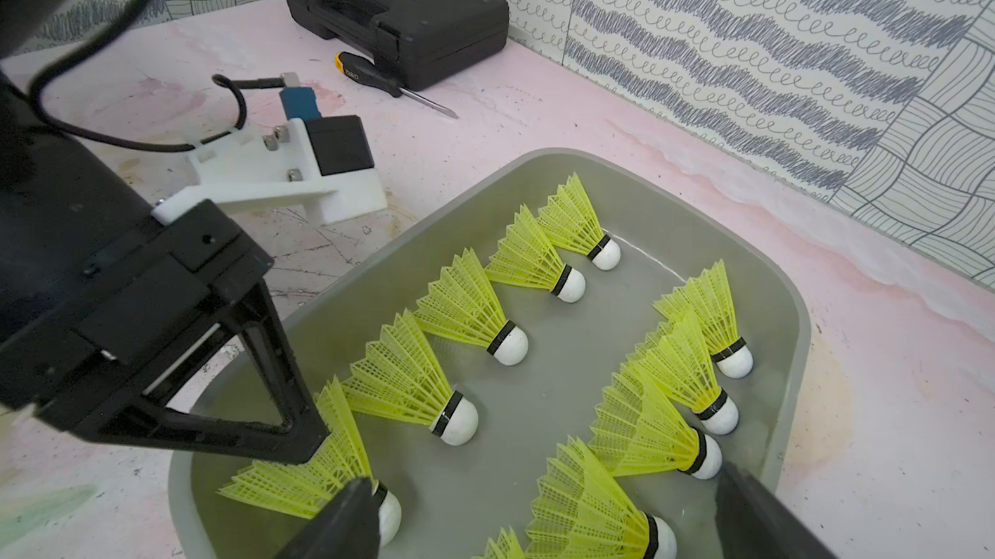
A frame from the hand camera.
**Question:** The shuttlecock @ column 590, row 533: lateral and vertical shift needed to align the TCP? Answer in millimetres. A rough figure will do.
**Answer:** Jog 21 mm to the right and 116 mm down.

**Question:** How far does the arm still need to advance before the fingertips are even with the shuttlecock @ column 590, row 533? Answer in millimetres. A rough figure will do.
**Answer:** 65 mm.

